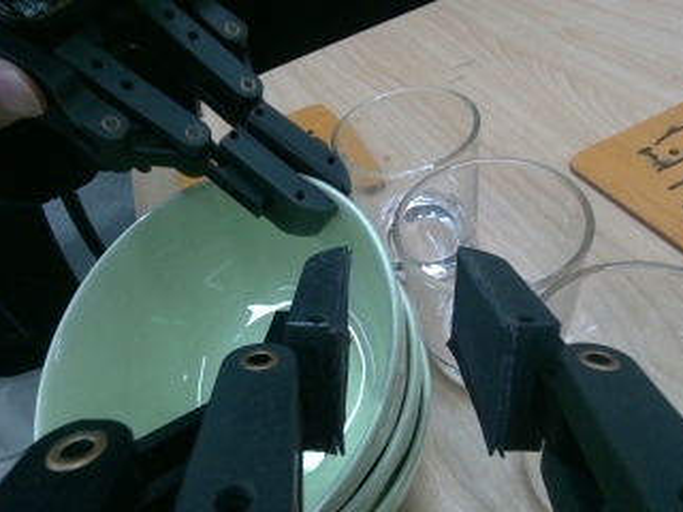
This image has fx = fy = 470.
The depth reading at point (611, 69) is 35.5 centimeters.
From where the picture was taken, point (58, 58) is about 13.9 centimeters away.
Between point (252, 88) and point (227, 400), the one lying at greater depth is point (252, 88).
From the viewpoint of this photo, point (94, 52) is 14.4 centimeters away.
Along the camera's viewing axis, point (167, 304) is 17.9 centimeters out.
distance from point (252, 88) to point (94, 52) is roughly 4.8 centimeters
